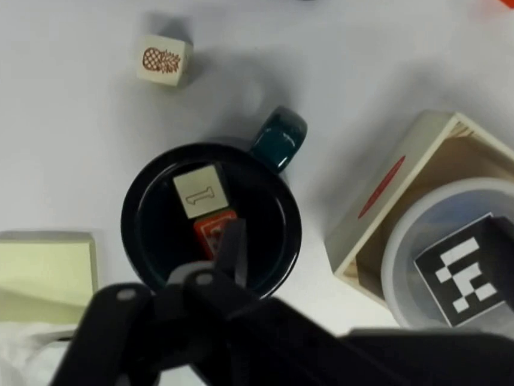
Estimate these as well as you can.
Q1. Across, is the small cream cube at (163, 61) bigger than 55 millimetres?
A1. no

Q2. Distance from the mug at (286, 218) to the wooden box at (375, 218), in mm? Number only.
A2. 60

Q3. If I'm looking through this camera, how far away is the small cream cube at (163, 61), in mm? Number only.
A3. 291

